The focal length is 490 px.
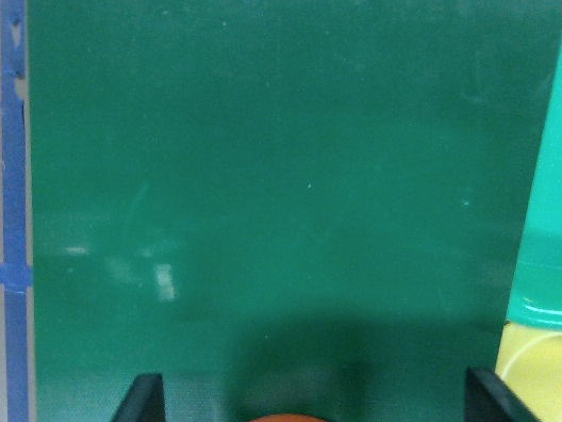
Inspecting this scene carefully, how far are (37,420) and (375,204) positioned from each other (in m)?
0.131

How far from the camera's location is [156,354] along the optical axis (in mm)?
159

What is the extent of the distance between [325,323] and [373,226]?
3.5 cm

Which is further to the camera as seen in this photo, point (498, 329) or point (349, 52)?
point (498, 329)

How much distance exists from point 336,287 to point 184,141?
6.5 cm

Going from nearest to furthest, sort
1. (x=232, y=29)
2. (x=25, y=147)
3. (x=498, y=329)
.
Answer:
1. (x=232, y=29)
2. (x=498, y=329)
3. (x=25, y=147)

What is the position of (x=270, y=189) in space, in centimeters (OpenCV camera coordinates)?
(-0.3, -0.7, 14.8)

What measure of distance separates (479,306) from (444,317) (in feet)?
0.038

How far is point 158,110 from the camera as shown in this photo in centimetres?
14.1

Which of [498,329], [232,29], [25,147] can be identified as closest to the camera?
[232,29]

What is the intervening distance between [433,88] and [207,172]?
0.070 metres

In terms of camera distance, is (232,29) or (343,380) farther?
(343,380)

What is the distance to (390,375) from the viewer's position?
0.163 metres

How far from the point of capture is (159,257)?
15.2 centimetres

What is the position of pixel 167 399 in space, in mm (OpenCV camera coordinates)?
(-37, 62, 163)

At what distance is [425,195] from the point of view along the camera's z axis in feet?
0.490

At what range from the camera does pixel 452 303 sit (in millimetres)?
158

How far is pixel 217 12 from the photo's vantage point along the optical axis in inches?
5.34

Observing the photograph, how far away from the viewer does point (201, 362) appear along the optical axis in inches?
6.32

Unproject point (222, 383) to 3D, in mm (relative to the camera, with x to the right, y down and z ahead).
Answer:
(-19, 56, 162)

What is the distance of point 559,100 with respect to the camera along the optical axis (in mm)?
206

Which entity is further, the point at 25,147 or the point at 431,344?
the point at 25,147

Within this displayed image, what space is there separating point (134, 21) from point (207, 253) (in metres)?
0.070
